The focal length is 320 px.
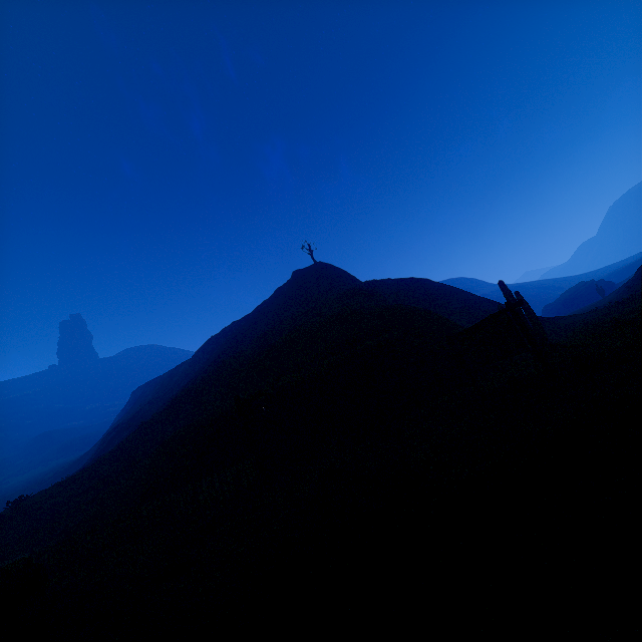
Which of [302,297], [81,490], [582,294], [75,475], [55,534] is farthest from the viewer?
[582,294]

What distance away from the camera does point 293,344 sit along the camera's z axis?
1975 cm

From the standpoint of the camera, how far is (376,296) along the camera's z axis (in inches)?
1120

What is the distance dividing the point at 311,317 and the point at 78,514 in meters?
19.8

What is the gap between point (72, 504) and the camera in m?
20.7

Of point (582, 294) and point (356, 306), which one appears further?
point (582, 294)

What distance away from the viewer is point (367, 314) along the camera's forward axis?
19906 millimetres

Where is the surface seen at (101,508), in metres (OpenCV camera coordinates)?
(-11.26, 9.61, 16.48)

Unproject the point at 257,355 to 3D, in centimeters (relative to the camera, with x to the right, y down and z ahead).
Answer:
(-455, 247, 2291)

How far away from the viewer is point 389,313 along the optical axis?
63.4ft

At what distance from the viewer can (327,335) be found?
62.5 feet

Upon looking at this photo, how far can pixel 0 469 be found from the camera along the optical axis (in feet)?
255

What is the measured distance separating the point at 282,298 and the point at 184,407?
67.6ft

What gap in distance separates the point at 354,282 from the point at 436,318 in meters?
24.0

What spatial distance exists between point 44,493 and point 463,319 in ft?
121

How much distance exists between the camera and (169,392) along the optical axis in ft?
159

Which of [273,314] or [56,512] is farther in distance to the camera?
[273,314]

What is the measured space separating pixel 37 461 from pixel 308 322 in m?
93.3

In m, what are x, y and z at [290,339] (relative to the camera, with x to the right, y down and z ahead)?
(-1.96, 1.19, 20.61)

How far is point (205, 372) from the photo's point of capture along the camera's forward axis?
116 feet

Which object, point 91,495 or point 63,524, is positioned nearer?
point 63,524

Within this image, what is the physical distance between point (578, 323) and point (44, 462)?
351 feet

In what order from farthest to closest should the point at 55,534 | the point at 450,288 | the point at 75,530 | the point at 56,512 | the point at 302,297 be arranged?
the point at 302,297, the point at 450,288, the point at 56,512, the point at 55,534, the point at 75,530
